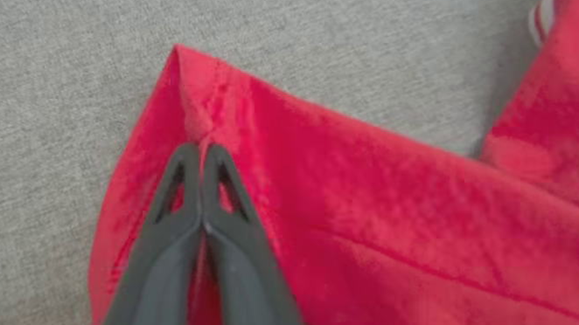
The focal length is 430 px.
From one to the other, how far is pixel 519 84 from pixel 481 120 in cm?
1.5

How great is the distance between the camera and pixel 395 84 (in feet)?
0.481

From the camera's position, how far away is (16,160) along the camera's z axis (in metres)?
0.109

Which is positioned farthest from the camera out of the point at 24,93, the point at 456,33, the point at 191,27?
the point at 456,33

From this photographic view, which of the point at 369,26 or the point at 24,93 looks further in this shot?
the point at 369,26

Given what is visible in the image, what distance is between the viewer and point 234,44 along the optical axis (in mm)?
138

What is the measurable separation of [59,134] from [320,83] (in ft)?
0.269

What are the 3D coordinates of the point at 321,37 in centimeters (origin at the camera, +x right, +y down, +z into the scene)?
(1.1, -4.3, 14.7)

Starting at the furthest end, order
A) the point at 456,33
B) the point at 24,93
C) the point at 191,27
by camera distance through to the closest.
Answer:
the point at 456,33, the point at 191,27, the point at 24,93

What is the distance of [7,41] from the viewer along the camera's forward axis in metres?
0.120

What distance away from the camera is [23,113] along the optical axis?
0.114 m

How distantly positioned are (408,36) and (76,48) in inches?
4.42

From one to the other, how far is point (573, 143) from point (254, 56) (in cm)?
9.6

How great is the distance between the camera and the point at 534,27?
0.162 m

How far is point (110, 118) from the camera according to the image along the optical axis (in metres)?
0.120

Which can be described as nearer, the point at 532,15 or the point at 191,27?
the point at 191,27

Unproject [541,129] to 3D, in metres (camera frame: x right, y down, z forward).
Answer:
(0.074, -0.010, 0.140)

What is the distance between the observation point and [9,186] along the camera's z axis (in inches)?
4.21

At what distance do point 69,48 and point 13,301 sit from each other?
0.248ft

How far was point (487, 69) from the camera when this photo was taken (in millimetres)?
157

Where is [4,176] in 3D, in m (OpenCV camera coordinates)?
(-0.078, 0.004, 0.107)

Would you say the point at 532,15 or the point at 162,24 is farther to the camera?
the point at 532,15
